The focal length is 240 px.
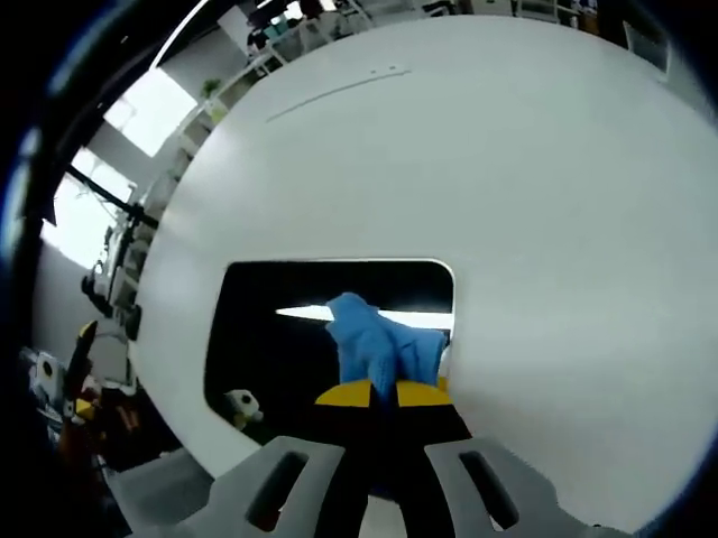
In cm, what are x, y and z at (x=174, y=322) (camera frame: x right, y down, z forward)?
(-30.0, 7.2, 25.8)

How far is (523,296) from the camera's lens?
0.120m

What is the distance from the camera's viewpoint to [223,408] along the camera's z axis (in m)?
0.167

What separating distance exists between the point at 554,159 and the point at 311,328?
0.237 m

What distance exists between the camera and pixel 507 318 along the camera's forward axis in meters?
0.120

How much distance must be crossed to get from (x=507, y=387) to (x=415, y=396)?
0.062 metres

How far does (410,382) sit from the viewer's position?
0.100 meters

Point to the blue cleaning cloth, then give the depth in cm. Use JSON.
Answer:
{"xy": [380, 349], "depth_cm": 10.7}

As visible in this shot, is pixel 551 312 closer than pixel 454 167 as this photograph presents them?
Yes

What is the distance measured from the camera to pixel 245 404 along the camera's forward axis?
6.27 inches

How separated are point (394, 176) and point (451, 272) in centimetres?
10.0

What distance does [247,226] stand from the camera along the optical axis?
9.59 inches

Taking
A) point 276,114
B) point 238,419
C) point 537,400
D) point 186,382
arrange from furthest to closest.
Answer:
point 276,114
point 186,382
point 238,419
point 537,400

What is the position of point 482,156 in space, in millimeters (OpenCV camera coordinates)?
(89, -97, 162)

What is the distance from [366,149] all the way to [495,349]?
0.206 metres

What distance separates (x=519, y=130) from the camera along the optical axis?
0.516ft

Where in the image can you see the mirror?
[268, 324]

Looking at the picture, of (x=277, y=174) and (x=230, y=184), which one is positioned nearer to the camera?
(x=277, y=174)

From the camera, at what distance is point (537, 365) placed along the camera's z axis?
10.4 cm
